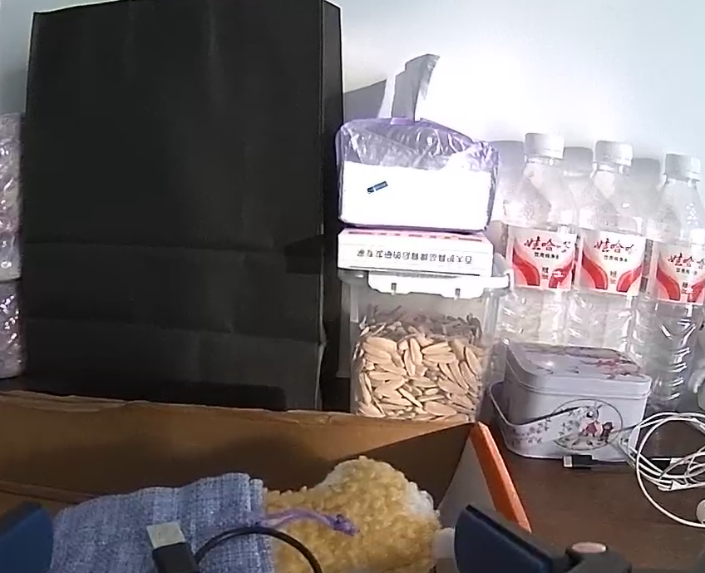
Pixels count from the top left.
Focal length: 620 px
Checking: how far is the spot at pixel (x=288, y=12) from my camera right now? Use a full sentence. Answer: The spot at pixel (x=288, y=12) has a depth from the camera of 0.400 m.
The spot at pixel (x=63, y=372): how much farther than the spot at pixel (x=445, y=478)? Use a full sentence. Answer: The depth gap between the spot at pixel (x=445, y=478) and the farther spot at pixel (x=63, y=372) is 0.172 m.
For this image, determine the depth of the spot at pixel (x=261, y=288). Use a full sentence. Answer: The distance from the camera to the spot at pixel (x=261, y=288) comes out to 0.444 m.
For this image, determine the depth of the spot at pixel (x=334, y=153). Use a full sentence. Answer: The distance from the camera to the spot at pixel (x=334, y=153) comes out to 0.431 m.
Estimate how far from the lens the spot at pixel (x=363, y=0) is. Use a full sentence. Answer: Measured from the camera, the spot at pixel (x=363, y=0) is 0.498 m away.
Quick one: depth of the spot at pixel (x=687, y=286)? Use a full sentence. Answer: The camera sees the spot at pixel (x=687, y=286) at a depth of 0.469 m.
